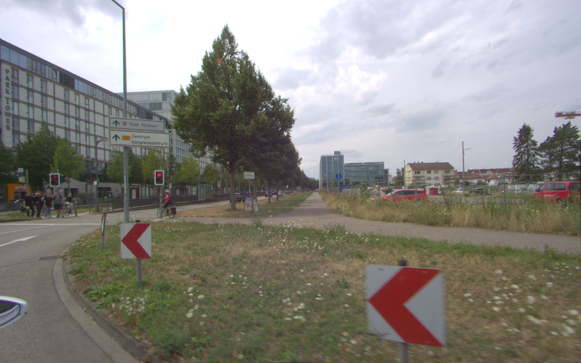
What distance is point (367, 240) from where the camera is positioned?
8.82 metres

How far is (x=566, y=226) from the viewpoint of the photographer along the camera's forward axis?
9325 millimetres

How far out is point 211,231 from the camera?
12397mm

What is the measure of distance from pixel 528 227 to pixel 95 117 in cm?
8930

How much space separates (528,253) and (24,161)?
62743 mm

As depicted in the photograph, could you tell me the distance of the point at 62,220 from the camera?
18.2 meters

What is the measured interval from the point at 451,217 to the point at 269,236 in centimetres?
740

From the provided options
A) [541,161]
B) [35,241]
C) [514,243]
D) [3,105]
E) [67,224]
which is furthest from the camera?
[541,161]

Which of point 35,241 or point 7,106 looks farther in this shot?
point 7,106

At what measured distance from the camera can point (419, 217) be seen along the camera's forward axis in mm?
13152

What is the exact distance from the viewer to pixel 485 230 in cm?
1066

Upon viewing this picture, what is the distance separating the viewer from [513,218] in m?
10.6

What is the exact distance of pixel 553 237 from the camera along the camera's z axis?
9.12m

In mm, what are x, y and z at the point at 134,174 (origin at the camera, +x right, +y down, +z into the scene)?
(-35368, -2670, 67222)

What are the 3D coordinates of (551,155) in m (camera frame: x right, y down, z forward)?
(66.67, -7.64, 76.02)

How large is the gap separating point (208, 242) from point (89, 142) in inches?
3204

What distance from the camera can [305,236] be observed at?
980 centimetres

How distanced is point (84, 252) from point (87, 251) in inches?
8.4

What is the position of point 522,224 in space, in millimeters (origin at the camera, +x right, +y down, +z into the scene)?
(8108, 1246, 10408)

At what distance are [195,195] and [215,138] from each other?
25.4 meters

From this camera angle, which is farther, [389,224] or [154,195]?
[154,195]

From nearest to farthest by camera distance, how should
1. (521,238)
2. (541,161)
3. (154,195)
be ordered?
(521,238)
(154,195)
(541,161)
